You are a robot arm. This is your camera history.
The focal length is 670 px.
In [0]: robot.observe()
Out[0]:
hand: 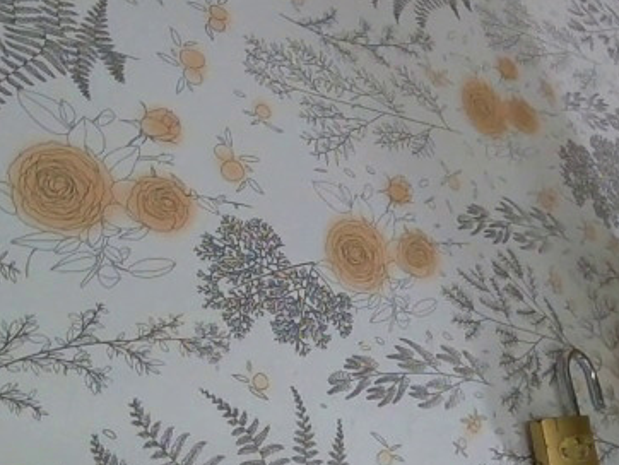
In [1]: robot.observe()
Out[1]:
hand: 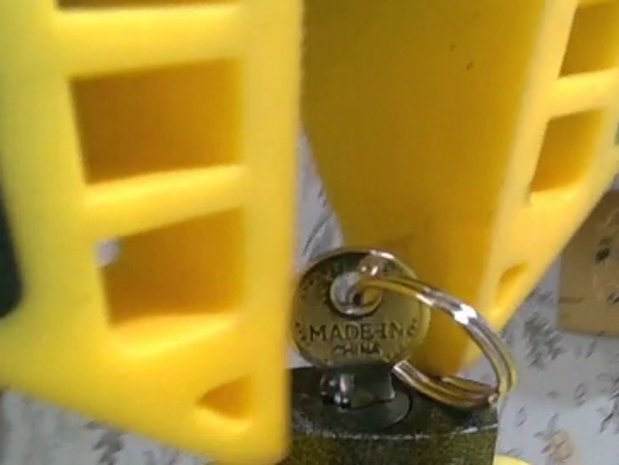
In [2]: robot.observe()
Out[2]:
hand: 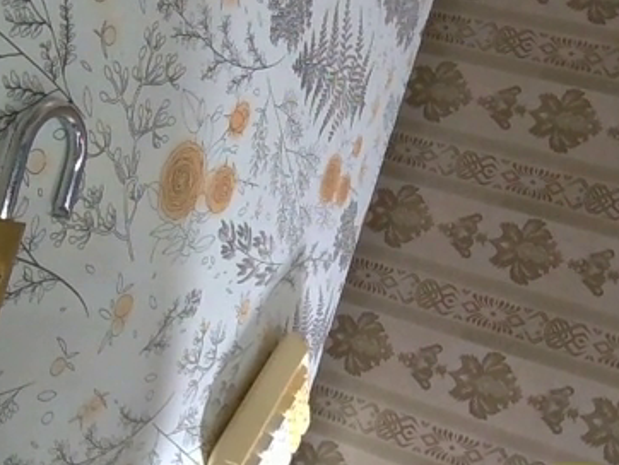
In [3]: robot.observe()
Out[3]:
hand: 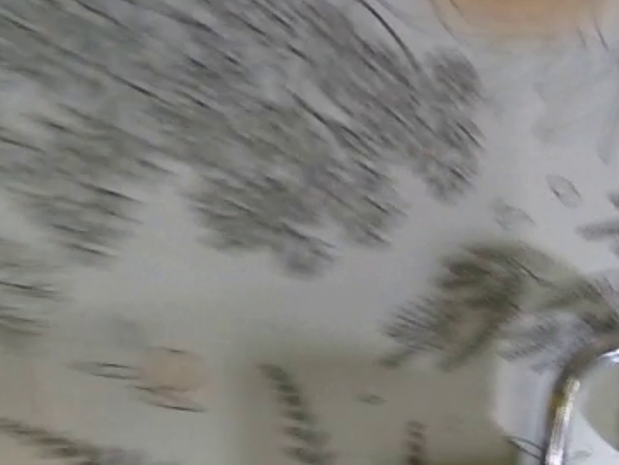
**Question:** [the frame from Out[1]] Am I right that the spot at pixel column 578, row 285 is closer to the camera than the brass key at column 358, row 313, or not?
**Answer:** Nope.

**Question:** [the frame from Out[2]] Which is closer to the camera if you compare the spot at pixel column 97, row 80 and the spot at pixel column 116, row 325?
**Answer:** The spot at pixel column 97, row 80 is closer to the camera.

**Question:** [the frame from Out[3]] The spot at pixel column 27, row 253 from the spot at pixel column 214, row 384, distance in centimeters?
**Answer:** Around 3.5cm, point to point.

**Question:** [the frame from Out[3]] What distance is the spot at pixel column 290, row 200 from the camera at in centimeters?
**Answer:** Somewhere near 10.5cm.

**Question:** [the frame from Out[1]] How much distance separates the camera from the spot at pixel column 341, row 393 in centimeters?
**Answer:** Roughly 7.8cm.

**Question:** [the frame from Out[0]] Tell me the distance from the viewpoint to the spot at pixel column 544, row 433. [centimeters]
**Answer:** The depth is 35.4cm.

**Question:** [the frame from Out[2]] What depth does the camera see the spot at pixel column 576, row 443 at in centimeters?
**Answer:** It's 62.1cm away.

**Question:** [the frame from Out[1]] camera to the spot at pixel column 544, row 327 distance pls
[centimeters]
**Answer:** It's about 22.6cm away.

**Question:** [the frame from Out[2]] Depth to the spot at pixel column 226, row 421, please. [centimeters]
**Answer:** Close to 46.7cm.

